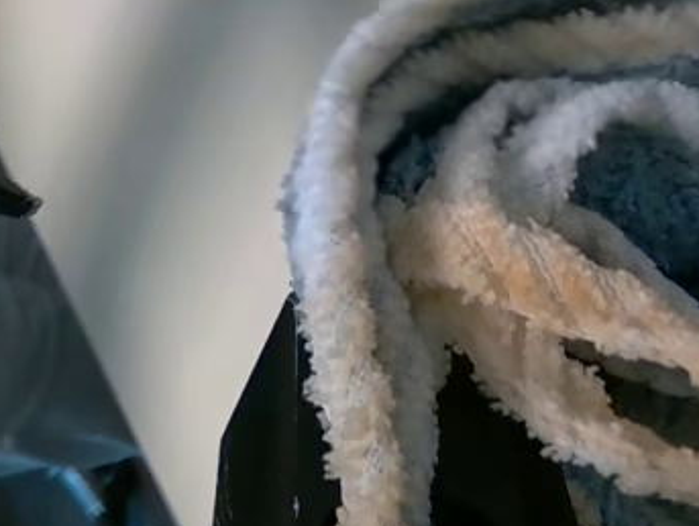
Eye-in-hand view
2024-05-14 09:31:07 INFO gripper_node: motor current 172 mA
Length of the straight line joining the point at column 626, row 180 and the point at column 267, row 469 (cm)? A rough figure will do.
5
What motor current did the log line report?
172 mA
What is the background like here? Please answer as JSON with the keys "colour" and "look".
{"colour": "light grey-beige", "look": "plain and blurry"}
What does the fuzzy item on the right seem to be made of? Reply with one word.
Fabric
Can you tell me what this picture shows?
A close-up of a fluffy, folded cloth in pale and dark bluish tones beside some dark angular parts, with a plain light background behind.
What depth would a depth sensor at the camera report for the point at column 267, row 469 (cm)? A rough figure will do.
8
